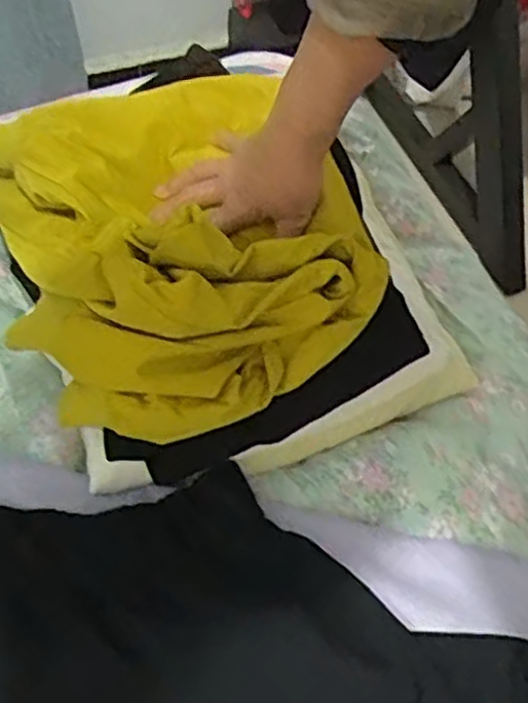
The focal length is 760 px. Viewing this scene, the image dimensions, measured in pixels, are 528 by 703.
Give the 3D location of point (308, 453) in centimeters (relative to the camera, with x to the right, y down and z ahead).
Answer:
(3.4, 7.6, 58.6)

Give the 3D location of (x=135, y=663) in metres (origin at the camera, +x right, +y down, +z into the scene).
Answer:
(-0.074, 0.177, 0.448)

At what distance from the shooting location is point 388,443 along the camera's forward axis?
57.9 cm

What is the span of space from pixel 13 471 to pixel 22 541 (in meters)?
0.061

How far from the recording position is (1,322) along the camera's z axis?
1.997 ft

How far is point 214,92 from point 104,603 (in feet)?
1.318

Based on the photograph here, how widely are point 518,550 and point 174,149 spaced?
390 millimetres

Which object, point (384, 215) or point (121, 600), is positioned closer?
point (121, 600)

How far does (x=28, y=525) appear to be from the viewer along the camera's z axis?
506mm

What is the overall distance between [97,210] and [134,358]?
14.2cm

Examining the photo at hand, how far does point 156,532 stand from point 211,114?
12.95 inches

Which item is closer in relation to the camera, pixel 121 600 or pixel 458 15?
pixel 458 15

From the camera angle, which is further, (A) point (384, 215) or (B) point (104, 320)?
(A) point (384, 215)

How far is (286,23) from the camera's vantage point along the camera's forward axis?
4.507 ft

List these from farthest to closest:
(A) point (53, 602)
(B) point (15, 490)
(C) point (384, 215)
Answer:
(C) point (384, 215), (B) point (15, 490), (A) point (53, 602)

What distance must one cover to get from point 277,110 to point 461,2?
145 mm

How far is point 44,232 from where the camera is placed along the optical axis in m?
0.546

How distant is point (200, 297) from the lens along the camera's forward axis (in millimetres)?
451

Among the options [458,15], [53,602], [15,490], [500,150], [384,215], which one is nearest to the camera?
[458,15]

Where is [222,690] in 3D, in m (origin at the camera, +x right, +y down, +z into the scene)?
(-0.024, 0.191, 0.446)

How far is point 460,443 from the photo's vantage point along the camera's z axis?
0.568 metres

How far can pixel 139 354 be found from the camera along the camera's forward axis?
1.533 ft

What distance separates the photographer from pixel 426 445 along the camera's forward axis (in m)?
0.582
